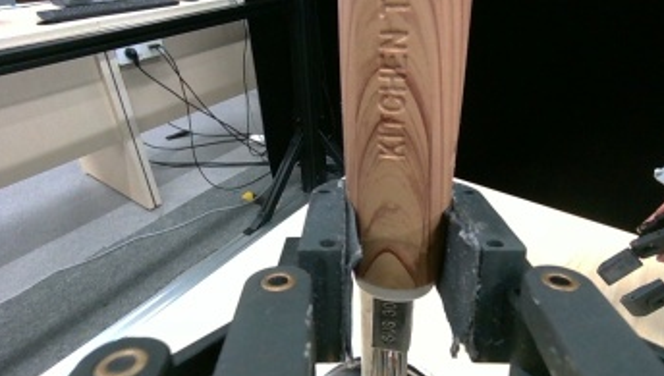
Query: does the camera sit more than 1 m from the spot at 124,224
A: Yes
B: No
Result: A
Query: which one closer to camera, the spot at 377,66 or the spot at 193,299?
A: the spot at 193,299
B: the spot at 377,66
Result: B
Query: How long would a straight line from the spot at 377,66 to the spot at 184,209 be?
A: 1.69 m
B: 3.14 m
C: 5.83 m
Result: A
Query: the spot at 518,359 vs the spot at 184,234, which is further away
A: the spot at 518,359
B: the spot at 184,234
Result: B
Query: Are the camera and the spot at 184,209 less than 3 m apart?
A: No
B: Yes
Result: B
Query: Measure how far the spot at 193,299 and the spot at 518,359 are from each other.
A: 0.46 m
B: 0.97 m
Result: A
Query: Tell me the distance between the camera and the spot at 292,130.
A: 3.21 m
B: 6.46 m
C: 1.60 m
D: 0.80 m
Result: C
